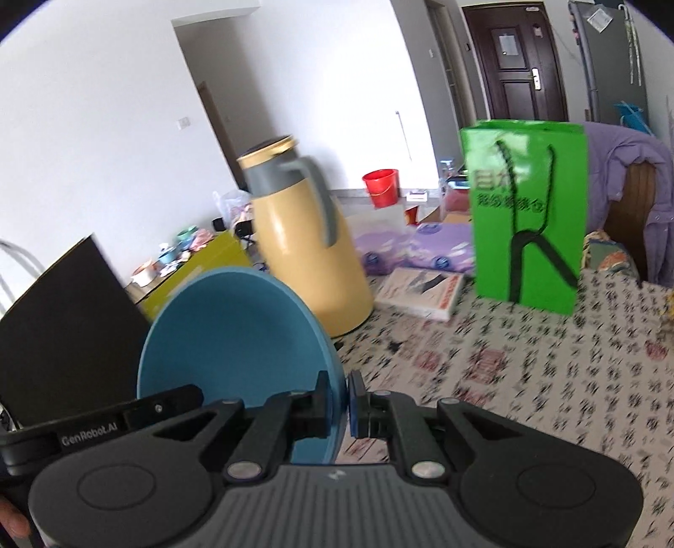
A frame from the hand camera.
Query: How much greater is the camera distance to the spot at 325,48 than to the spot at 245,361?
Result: 1967mm
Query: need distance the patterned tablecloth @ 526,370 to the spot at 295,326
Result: 338mm
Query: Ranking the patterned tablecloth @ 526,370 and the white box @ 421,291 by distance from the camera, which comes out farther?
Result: The white box
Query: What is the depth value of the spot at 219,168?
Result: 2470mm
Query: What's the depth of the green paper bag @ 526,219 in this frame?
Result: 360mm
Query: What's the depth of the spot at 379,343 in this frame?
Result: 480mm
